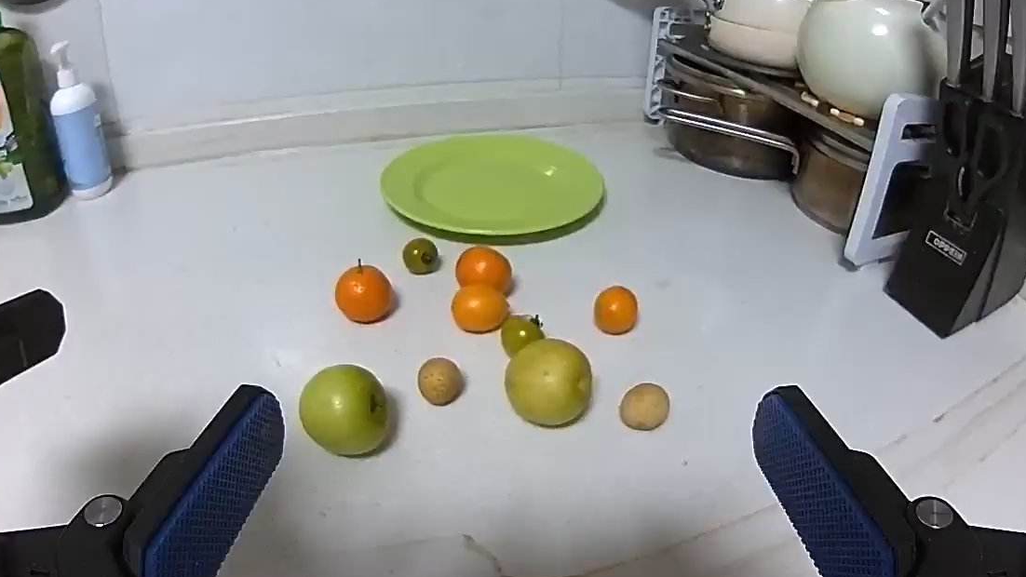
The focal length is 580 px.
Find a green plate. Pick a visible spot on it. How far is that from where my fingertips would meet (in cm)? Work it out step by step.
Where the fingertips would meet: pixel (525, 374), depth ~ 12.9 cm
Green plate: pixel (461, 184), depth ~ 58.9 cm
Ahead = object depth - fingertip depth = 58.9 - 12.9 = 46.0 cm
Right of the fingertips ~ -6.2 cm
Down from the fingertips ~ -6.9 cm
Total distance = sqrt(ahead**2 + right**2 + down**2) = sqrt(46.0**2 + (-6.2)**2 + (-6.9)**2) = 46.9 cm
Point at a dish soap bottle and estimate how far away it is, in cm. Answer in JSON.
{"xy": [73, 109], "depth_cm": 49.0}
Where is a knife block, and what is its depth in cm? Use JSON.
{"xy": [963, 264], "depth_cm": 36.6}
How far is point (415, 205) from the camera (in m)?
0.53
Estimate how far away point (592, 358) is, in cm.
37.7
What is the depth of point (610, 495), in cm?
27.8
